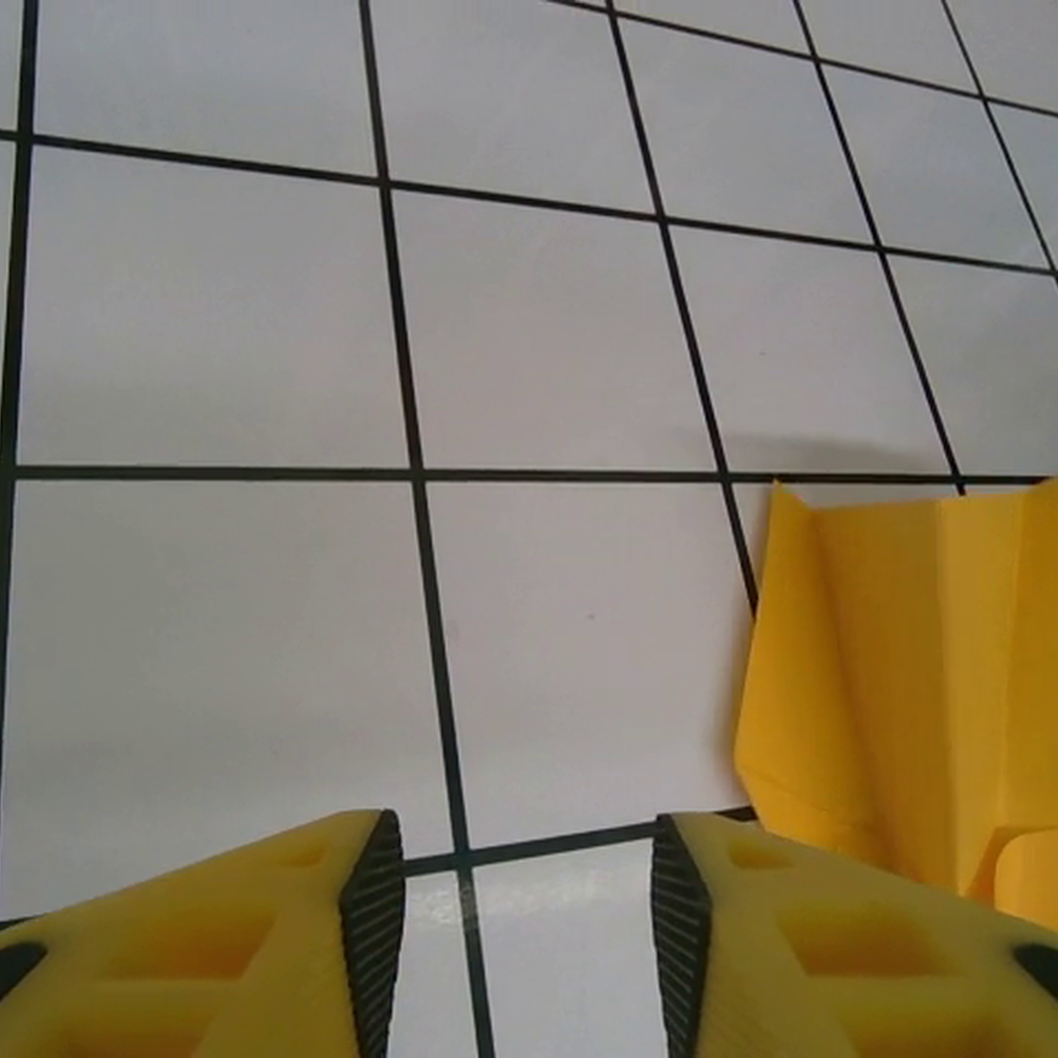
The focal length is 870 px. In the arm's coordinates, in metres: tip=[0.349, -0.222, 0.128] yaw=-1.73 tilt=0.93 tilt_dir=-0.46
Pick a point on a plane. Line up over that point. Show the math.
Plane: at (962, 662)
Spot straight below the gripper: (333, 885)
Error right in the picture ~ 0.158 m
Error up in the picture ~ 0.057 m
Picture right, in the arm's axes = (cos(yaw), sin(yaw)) = (cos(-1.73), sin(-1.73)) = (-0.159, -0.987)
Picture up, in the arm's axes = (-sin(yaw), cos(yaw)) = (0.987, -0.159)
Move = error right * picture right + error up * picture up = 0.158 * (-0.159, -0.987) + 0.057 * (0.987, -0.159) = (0.031, -0.165) m
Goal = tip + move = (0.349, -0.222) + (0.031, -0.165) = (0.380, -0.387) m
Length of the move = sqrt(0.031**2 + (-0.165)**2) = 0.168 m
Already lined up (within 0.02 m)? 0.168 >= 0.02, so no
